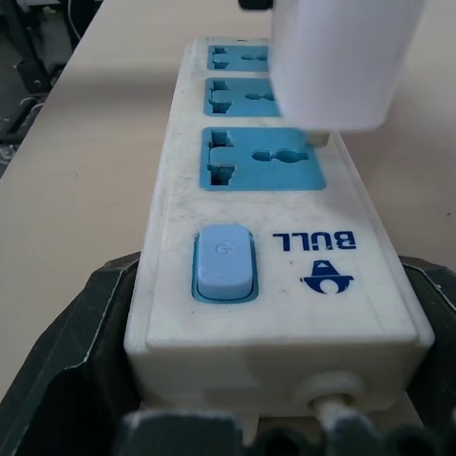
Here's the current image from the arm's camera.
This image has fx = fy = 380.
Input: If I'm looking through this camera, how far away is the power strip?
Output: 6.7 centimeters
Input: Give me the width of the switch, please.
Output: 1.0 centimeters
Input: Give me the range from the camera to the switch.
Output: 7.0 centimeters
